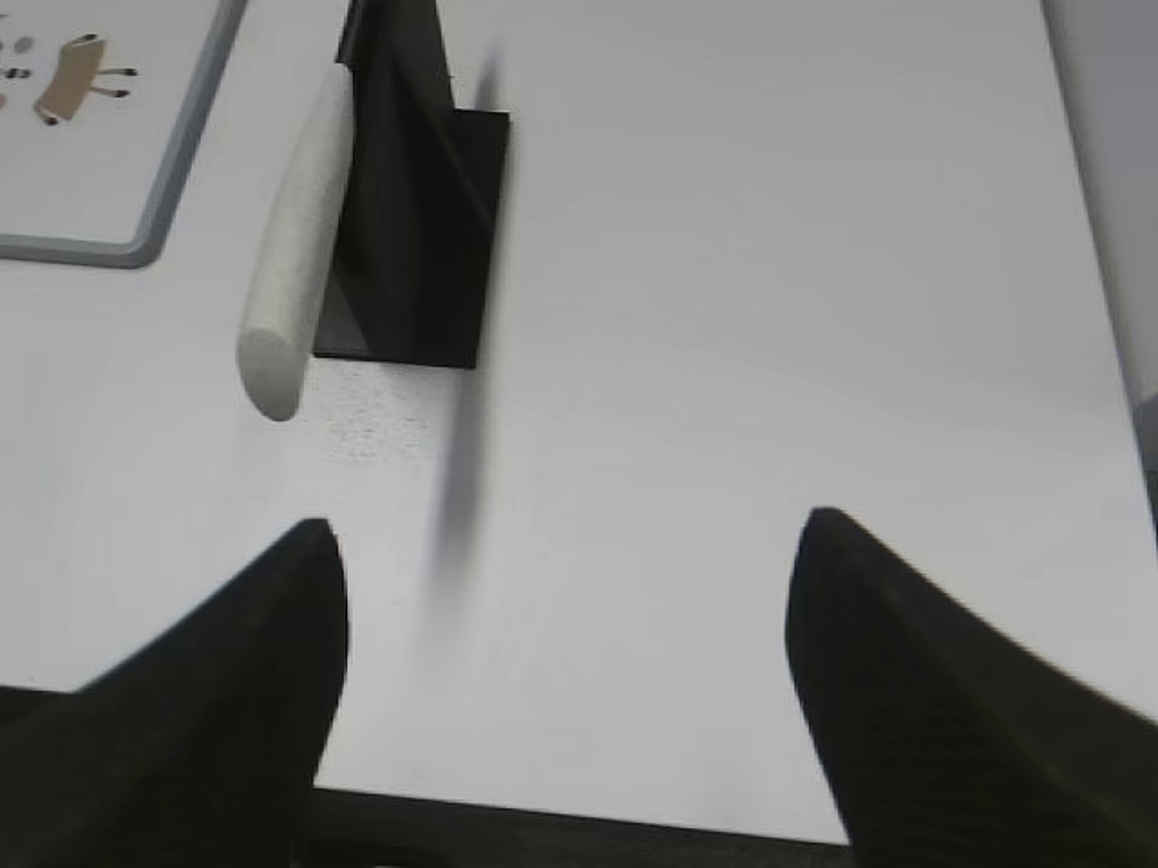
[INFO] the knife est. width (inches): 0.8
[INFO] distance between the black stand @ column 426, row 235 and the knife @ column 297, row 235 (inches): 5.8
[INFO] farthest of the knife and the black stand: black stand
